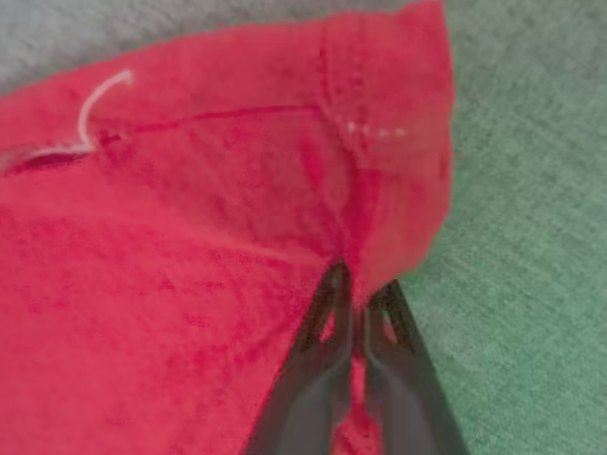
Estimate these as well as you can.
[INFO] the spot at 268,269 vs the spot at 605,68 depth delta: 1 in.
[INFO] depth reading for the spot at 459,310: 4 in.
[INFO] camera range to the spot at 478,345: 4 in.
[INFO] distant one of the spot at 146,28, the spot at 113,289: The spot at 113,289.
